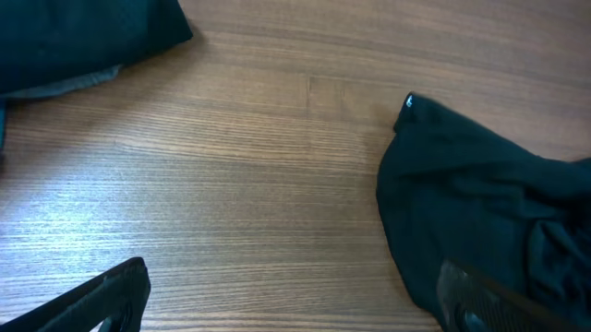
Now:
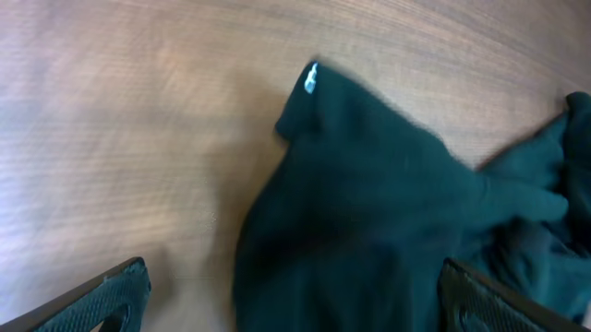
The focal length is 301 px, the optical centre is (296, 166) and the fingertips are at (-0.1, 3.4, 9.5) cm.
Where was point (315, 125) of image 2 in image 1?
[413, 120]
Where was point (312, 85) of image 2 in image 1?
[410, 104]
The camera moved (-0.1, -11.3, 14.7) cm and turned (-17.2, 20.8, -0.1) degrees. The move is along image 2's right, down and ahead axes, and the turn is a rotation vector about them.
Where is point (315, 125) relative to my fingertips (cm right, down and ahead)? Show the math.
In image 1: (413, 120)
Lens distortion: small
With the camera's turn undone = (413, 120) rotated by (17.2, -20.8, 0.1) degrees = (303, 26)
Shift in y = 26 - 125 = -99 px
Pixels from centre = 26 - 166 = -140 px
Depth = (focal length * move down - pixels from centre * move ahead) / shift = (301 * (-11.3) - (-140) * 14.7) / (-99) = (-3401.3 - (-2058)) / (-99) = -1343.3 / (-99) = 13.6 cm
Right of the camera = (x - centre x) * depth / focal length = (315 - 296) * 13.6 / 301 = 0.9 cm
Down from the camera = (y - centre y) * depth / focal length = (125 - 166) * 13.6 / 301 = -1.9 cm
From the fingertips = (right, down, depth) - fingertips = (0.9, -1.9, 13.6) - (-0.1, 3.4, 9.5) = (1.0, -5.3, 4.1) cm
Between the fingers? no
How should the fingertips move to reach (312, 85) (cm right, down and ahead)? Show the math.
In image 1: (410, 104)
Lens distortion: small
With the camera's turn undone = (410, 104) rotated by (17.2, -20.8, 0.1) degrees = (301, 8)
Shift in y = 8 - 85 = -77 px
Pixels from centre = 8 - 166 = -158 px
Depth = (focal length * move down - pixels from centre * move ahead) / shift = (301 * (-11.3) - (-158) * 14.7) / (-77) = (-3401.3 - (-2322.6)) / (-77) = -1078.7 / (-77) = 14.0 cm
Right of the camera = (x - centre x) * depth / focal length = (312 - 296) * 14.0 / 301 = 0.7 cm
Down from the camera = (y - centre y) * depth / focal length = (85 - 166) * 14.0 / 301 = -3.8 cm
From the fingertips = (right, down, depth) - fingertips = (0.7, -3.8, 14.0) - (-0.1, 3.4, 9.5) = (0.8, -7.2, 4.5) cm
Between the fingers? no
